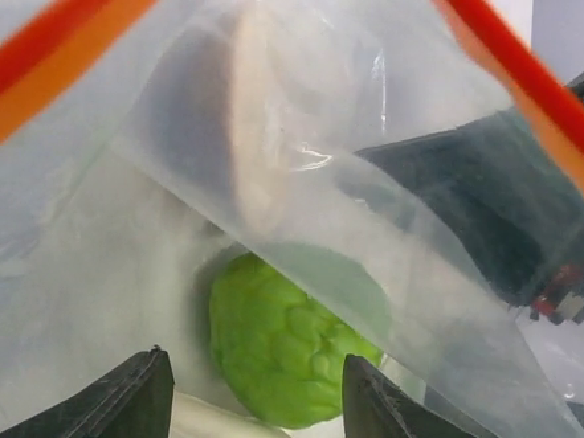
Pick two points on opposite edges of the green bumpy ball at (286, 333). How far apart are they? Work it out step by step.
Real size ≈ 4.8 cm
Opposite edges: (239, 397), (313, 299)
Size in the image = √((313 − 239)² + (397 − 299)²) = 123 px
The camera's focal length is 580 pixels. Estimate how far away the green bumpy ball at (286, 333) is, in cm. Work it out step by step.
Distance from the camera = focal length × real size ÷ size in the image = 580 × 4.8 ÷ 123 = 22.6 cm
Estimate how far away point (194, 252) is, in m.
0.224
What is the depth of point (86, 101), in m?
0.178
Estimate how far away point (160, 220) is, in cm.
20.9
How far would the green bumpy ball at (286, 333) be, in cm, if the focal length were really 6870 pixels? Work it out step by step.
Distance from the camera = focal length × real size ÷ size in the image = 6870 × 4.8 ÷ 123 = 268.1 cm
